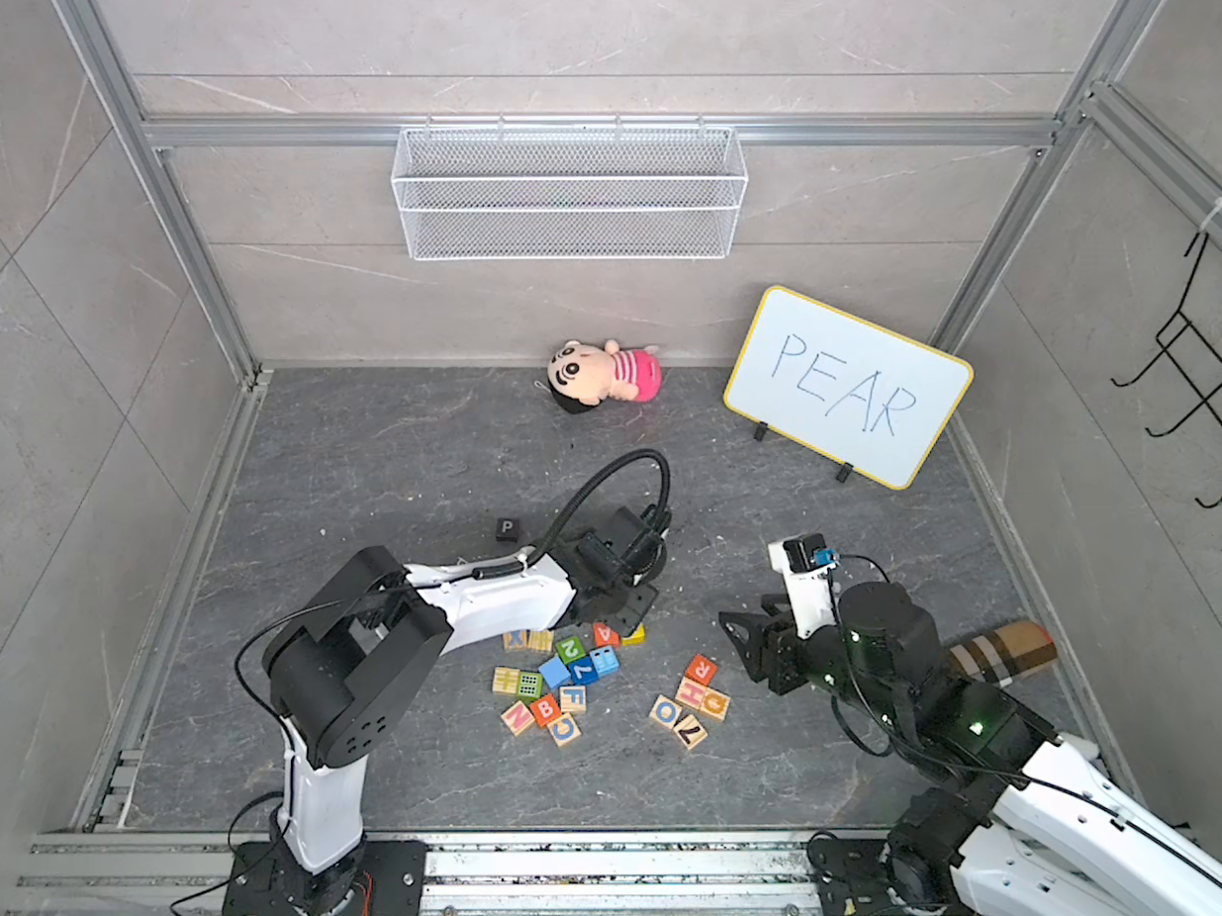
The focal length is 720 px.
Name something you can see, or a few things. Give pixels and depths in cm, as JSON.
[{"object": "wooden 7 block", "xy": [690, 731], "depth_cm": 83.7}, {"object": "white wire mesh basket", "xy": [663, 203], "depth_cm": 95.5}, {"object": "wooden N block", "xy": [519, 717], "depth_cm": 84.9}, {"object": "whiteboard with yellow frame", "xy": [877, 400], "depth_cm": 102.5}]
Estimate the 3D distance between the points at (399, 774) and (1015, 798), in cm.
60.9
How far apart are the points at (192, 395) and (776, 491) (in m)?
0.900
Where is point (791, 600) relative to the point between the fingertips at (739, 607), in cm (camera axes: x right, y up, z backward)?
2.5, 3.0, 9.5
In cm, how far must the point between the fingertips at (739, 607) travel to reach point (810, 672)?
12.0
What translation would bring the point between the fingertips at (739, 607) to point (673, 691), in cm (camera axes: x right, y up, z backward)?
-5.7, -12.6, -9.5
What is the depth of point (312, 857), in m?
0.613
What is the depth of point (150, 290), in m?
1.012
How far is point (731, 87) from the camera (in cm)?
90.8
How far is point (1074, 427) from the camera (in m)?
0.961
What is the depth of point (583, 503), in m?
0.702
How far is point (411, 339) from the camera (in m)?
1.228
